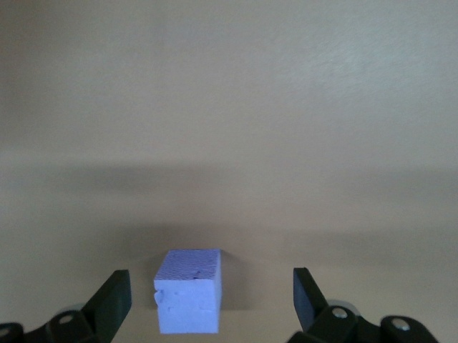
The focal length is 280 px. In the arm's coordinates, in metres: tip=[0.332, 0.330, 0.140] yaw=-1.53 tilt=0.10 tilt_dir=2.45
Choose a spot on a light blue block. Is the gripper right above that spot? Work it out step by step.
Light blue block: at (188, 276)
Spot straight below the gripper: (228, 202)
Error right in the image ≈ -0.033 m
Error up in the image ≈ -0.053 m
Image right, in the arm's axes = (cos(yaw), sin(yaw)) = (cos(-1.53), sin(-1.53)) = (0.041, -0.999)
Image up, in the arm's axes = (-sin(yaw), cos(yaw)) = (0.999, 0.041)
Move = error right × image right + error up × image up = -0.033 × (0.041, -0.999) + (-0.053) × (0.999, 0.041) = (-0.054, 0.031) m
Goal = tip + move = (0.332, 0.330) + (-0.054, 0.031) = (0.278, 0.361) m
Length of the move = √((-0.054)² + 0.031²) = 0.062 m
Lined up (within 0.02 m)? 0.062 ≥ 0.02, so no
